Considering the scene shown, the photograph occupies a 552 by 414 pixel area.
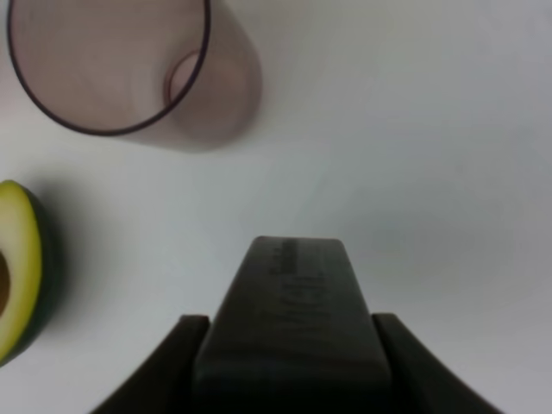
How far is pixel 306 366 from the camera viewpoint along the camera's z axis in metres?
0.082

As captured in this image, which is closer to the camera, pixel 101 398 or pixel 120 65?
pixel 120 65

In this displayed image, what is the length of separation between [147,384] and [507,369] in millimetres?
198

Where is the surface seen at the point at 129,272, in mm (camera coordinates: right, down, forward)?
(-75, 32, 270)

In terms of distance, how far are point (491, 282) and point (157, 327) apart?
0.534 ft

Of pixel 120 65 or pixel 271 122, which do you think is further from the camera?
pixel 271 122

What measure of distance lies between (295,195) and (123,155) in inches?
3.64

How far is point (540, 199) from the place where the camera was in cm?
23.2

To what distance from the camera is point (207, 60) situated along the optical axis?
0.529 ft

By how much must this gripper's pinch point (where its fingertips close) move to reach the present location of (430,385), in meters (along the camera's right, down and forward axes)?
(0.021, -0.002, -0.034)

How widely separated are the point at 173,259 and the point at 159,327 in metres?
0.036

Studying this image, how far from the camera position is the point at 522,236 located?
0.766 feet

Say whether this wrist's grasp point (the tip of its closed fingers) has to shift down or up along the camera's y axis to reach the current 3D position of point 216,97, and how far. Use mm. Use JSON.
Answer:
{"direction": "up", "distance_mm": 71}

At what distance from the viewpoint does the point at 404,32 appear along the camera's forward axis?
242mm

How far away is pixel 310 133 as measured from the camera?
25.1cm

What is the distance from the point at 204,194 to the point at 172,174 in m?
0.020

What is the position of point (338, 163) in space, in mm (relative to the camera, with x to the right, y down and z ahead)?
(31, -22, 249)

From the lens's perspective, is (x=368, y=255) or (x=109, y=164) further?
(x=109, y=164)

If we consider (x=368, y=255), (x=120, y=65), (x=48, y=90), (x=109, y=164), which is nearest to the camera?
(x=48, y=90)

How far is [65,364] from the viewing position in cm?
27.7

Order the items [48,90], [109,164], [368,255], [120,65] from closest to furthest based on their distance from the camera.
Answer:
[48,90] → [120,65] → [368,255] → [109,164]

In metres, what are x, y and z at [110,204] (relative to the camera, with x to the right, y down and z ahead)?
(-0.085, -0.003, 0.272)

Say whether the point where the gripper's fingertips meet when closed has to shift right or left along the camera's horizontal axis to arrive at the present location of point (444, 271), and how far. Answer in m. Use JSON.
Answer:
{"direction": "right", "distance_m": 0.074}

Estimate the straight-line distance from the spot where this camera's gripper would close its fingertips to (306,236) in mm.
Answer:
135

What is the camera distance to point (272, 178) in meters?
0.255

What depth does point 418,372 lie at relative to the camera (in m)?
0.090

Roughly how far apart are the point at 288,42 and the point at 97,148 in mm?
112
